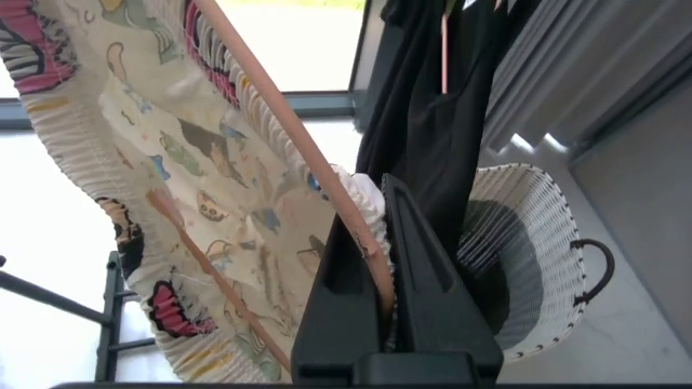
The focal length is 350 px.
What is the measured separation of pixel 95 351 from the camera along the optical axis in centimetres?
81.3

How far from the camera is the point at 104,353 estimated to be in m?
0.804

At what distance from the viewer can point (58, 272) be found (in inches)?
35.07

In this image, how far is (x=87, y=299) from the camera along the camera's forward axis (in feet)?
2.865

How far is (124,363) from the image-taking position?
828mm

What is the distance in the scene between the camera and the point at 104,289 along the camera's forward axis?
894 millimetres

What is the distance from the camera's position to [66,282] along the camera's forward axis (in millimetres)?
879

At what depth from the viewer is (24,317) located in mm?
823

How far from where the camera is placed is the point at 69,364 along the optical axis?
0.793 meters
